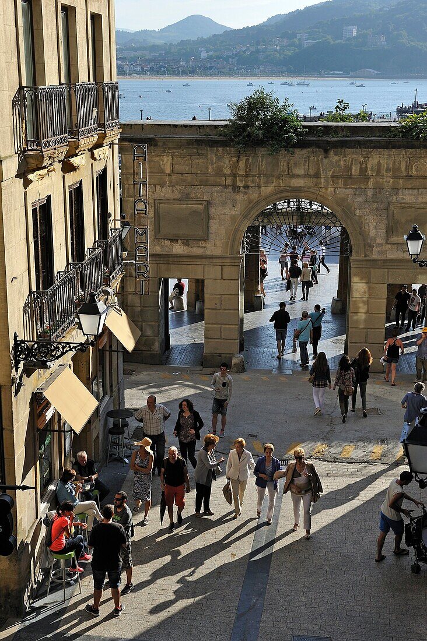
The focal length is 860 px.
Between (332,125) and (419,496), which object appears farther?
(332,125)

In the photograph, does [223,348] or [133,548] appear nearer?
[133,548]

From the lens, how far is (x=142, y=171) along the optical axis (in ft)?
73.7

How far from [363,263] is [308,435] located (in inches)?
236

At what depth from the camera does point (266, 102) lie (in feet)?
72.4

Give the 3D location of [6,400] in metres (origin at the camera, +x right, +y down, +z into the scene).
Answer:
(-2.64, 1.02, 11.01)

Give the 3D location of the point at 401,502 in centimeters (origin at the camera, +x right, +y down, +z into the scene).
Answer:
(279, 271, 1282)

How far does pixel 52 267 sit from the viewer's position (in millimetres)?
12945

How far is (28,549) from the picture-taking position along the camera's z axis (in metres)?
11.8

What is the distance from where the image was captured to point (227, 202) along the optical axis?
2250cm

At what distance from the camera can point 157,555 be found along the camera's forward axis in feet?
43.8

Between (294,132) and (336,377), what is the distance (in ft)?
22.1

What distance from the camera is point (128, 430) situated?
17453 millimetres

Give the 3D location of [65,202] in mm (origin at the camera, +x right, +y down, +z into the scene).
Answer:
(-2327, -1859, 13570)

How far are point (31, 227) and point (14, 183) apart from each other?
104 cm

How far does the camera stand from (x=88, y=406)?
42.2ft

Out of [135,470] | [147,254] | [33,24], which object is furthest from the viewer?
[147,254]

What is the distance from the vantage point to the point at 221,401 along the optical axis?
18.1 m

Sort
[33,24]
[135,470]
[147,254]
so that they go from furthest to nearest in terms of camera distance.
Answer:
[147,254] > [135,470] > [33,24]

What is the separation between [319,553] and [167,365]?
11107 millimetres

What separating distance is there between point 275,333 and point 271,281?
816 cm

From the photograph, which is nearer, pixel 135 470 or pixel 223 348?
pixel 135 470

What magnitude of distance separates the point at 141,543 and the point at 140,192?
10973 millimetres
